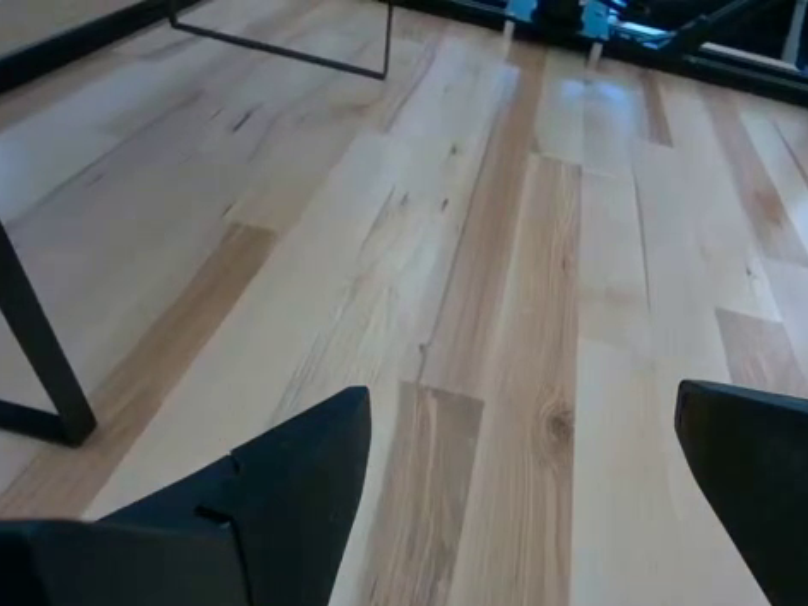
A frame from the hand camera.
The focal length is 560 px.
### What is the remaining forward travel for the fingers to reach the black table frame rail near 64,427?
Around 3.1in to go.

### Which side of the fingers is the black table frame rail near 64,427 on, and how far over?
6.3in to the left, roughly.

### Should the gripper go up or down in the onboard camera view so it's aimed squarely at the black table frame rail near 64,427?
Go down to aim at the black table frame rail near 64,427.

